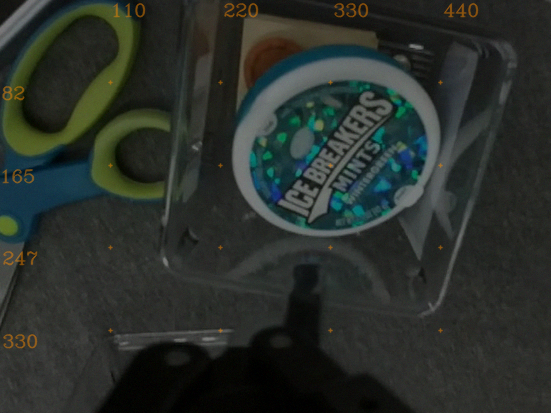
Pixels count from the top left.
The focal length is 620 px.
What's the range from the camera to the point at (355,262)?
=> 0.301 m
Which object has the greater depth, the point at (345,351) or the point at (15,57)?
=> the point at (345,351)
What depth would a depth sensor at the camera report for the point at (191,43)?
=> 0.267 m
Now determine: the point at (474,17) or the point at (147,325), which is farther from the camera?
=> the point at (147,325)
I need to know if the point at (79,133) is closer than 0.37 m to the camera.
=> yep
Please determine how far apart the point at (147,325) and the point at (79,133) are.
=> 0.103 m
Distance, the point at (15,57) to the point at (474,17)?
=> 0.193 m
